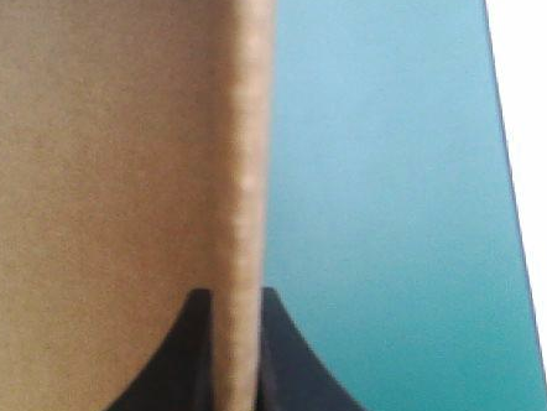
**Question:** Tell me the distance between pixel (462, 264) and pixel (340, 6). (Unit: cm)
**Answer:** 12.1

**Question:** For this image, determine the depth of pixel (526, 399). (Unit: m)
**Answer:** 0.285

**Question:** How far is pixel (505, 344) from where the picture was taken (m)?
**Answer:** 0.280

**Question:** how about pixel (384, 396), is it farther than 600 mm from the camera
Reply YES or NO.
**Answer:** NO.

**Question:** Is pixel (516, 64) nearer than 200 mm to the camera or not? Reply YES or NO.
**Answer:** NO.

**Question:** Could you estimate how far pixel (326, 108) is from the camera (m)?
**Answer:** 0.252

